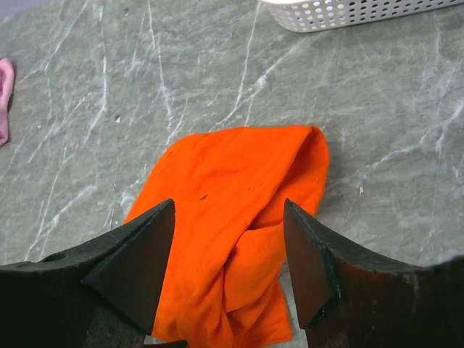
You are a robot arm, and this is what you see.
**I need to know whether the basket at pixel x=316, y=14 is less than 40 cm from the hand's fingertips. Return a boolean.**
true

